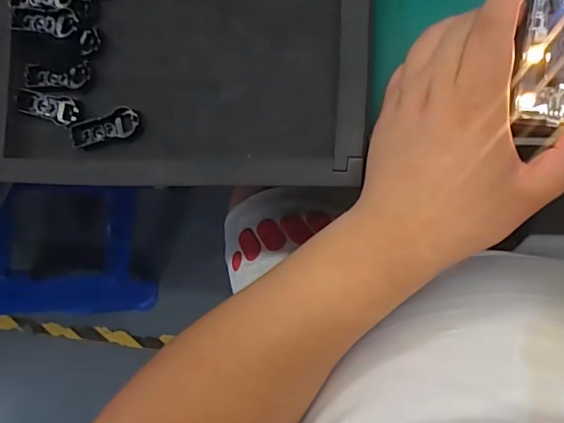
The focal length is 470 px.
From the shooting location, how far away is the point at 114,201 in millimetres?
1061

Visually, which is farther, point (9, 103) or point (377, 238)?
point (9, 103)

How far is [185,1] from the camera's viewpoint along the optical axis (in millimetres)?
339

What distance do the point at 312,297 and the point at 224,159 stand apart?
11.7 cm

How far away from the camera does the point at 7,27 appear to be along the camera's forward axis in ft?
1.236

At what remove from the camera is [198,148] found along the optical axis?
0.332 m

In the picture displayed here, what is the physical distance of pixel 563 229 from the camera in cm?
54.3

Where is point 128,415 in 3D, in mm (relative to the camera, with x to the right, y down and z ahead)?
(-95, 128, 308)

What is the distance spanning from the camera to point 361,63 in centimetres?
28.8

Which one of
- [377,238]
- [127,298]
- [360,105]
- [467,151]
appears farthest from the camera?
[127,298]

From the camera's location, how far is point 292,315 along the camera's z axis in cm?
27.7

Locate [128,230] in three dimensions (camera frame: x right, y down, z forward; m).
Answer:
(-0.337, 0.043, 1.102)

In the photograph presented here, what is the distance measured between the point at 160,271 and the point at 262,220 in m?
0.697

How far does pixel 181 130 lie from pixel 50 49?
12.0 cm

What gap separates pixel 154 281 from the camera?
1195 millimetres

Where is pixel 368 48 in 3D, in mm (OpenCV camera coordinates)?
(54, -100, 287)

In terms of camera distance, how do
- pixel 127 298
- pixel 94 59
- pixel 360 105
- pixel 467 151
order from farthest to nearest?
pixel 127 298 → pixel 94 59 → pixel 360 105 → pixel 467 151

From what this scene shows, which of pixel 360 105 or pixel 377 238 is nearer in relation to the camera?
pixel 377 238

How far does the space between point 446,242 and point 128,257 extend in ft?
3.194

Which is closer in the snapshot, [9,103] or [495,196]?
[495,196]

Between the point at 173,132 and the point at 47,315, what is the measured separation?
3.658ft

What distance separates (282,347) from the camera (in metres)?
0.284
